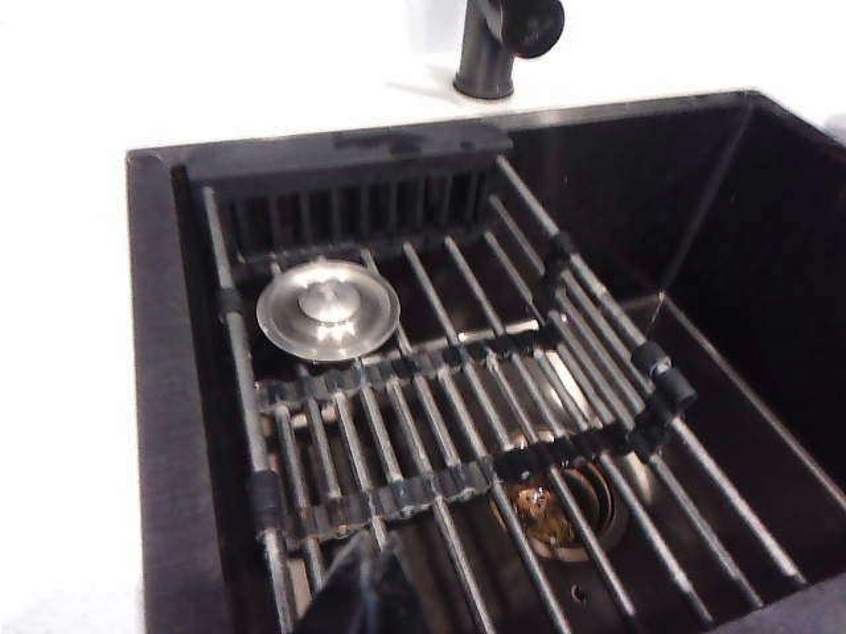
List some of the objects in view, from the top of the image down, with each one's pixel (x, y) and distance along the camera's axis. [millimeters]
- black faucet: [496, 32], 395 mm
- stainless steel sink strainer: [319, 311], 360 mm
- black kitchen sink: [606, 398], 338 mm

